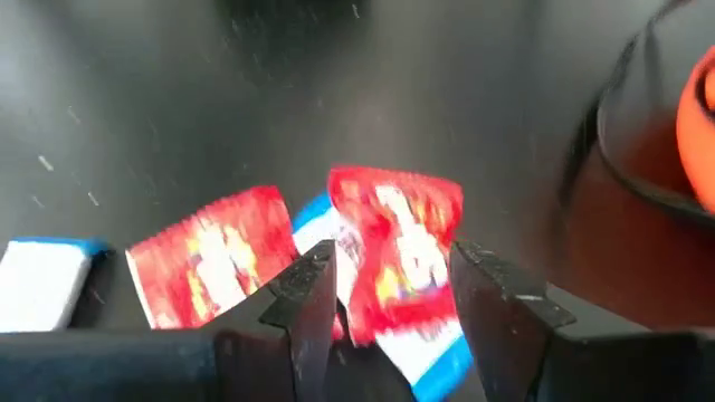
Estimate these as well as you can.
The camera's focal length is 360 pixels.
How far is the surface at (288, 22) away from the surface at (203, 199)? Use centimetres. 12.7 centimeters
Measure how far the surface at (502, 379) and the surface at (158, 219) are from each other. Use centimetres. 15.5 centimeters
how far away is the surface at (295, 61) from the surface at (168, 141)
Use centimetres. 8.3 centimeters
